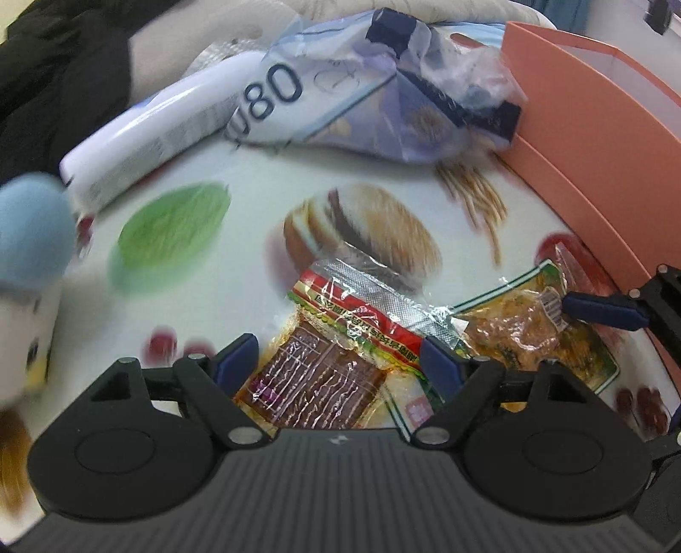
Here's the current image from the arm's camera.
Please report the distance between the lens and the red-banded snack pack near <336, 353>. Roughly is fine. Use a full sentence.
=> The distance from the camera to the red-banded snack pack near <336, 353> is 16cm.
Please report the distance between the lens and the desk near <264, 170>. Roughly is fine. Use a full sentence.
=> The distance from the camera to the desk near <264, 170> is 23cm.
Please report the distance between the lens and the crumpled blue bag near <366, 98>. Roughly is fine. Use a full sentence.
=> The distance from the camera to the crumpled blue bag near <366, 98> is 18cm.
Please report the distance between the lens and pixel <366, 337>. Roughly is fine. Use a full sentence.
=> The distance from the camera to pixel <366, 337> is 16cm.
Please report the distance between the lens and the white tube near <145, 145>. Roughly is fine. Use a full sentence.
=> The distance from the camera to the white tube near <145, 145> is 20cm.
Please report the distance between the lens and the salmon box near <596, 141>. Roughly is fine. Use a full sentence.
=> The distance from the camera to the salmon box near <596, 141> is 15cm.
Which sits in front relative to the camera, pixel <294, 23> or pixel <448, 234>? Use a full sentence.
=> Looking at pixel <294, 23> and pixel <448, 234>, the camera sits closer to pixel <448, 234>.
How much farther away does pixel <126, 195> sit than pixel <101, 342>? Roughly is fine. Use a full sentence.
=> The difference in camera distance, pixel <126, 195> minus pixel <101, 342>, is 6cm.
